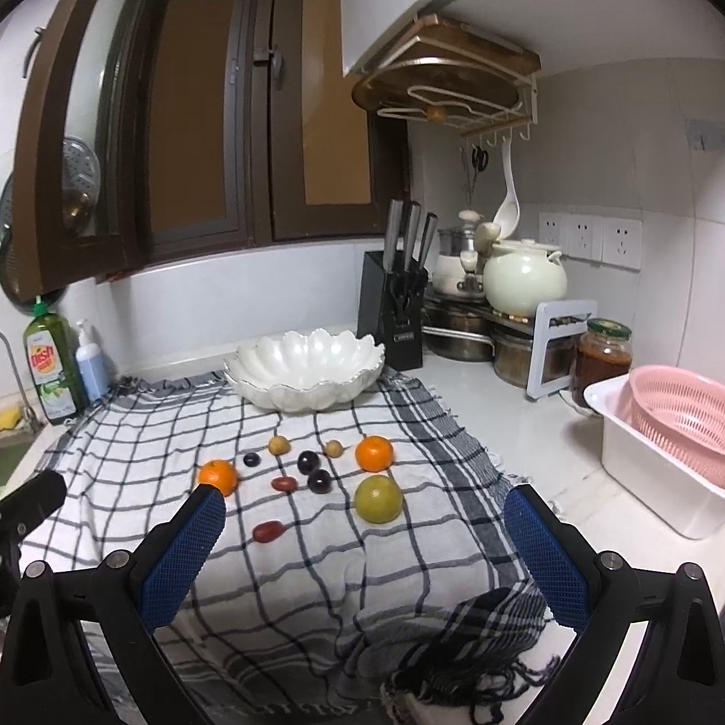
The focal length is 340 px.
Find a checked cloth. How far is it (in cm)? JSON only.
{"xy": [327, 620], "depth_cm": 23.1}
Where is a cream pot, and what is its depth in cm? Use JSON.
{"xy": [525, 275], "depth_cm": 48.7}
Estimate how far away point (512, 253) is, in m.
0.491
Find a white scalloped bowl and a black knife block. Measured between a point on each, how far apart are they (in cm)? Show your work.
White scalloped bowl: pixel (318, 371), depth ≈ 66.6 cm
Black knife block: pixel (392, 318), depth ≈ 63.0 cm
Gap across the image ≈ 17.1 cm
Depth gap = 66.6 − 63.0 = 3.6 cm
Total distance = √(gap across the image² + depth gap²) = √(17.1² + 3.6²) = 17.5 cm
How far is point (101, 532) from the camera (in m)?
0.278
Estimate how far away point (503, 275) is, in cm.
51.2
